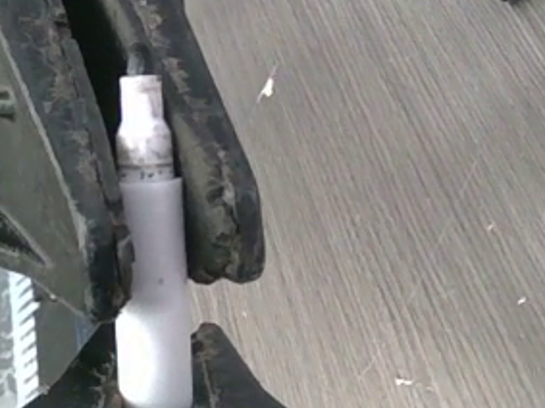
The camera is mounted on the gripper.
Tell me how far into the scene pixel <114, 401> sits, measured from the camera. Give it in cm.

~10.2 centimetres

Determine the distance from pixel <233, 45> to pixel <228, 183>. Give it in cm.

~41.6 centimetres

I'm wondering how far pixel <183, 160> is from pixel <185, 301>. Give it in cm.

~1.7 centimetres

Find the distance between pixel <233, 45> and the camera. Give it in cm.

~50.1 centimetres

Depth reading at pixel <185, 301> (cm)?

~9.9 centimetres

